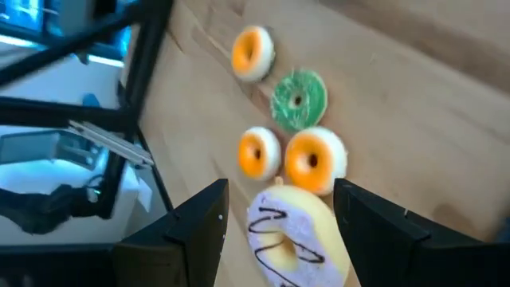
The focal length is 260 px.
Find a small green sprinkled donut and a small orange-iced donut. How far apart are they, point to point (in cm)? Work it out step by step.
Small green sprinkled donut: pixel (300, 94), depth ≈ 19.8 cm
Small orange-iced donut: pixel (315, 154), depth ≈ 18.4 cm
Gap across the image ≈ 4.6 cm
Depth gap = 19.8 - 18.4 = 1.4 cm
Straight-line distance = √(gap across the image² + depth gap²) = √(4.6² + 1.4²) = 4.8 cm
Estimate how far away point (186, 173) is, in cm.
35.9
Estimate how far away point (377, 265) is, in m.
0.073
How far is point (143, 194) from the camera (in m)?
2.937
